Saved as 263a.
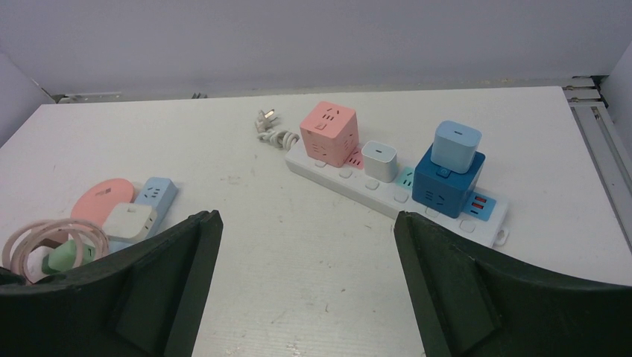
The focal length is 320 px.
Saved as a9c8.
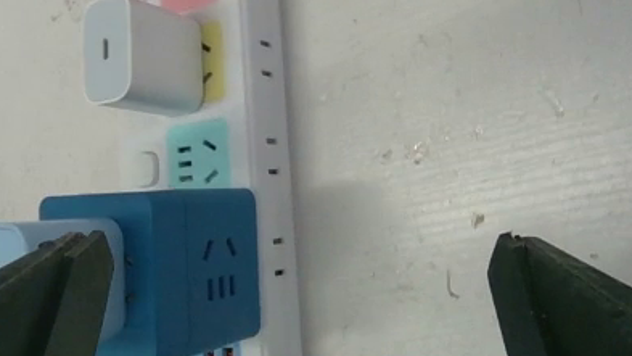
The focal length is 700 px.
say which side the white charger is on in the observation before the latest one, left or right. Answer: Left
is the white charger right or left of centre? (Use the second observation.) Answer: Left
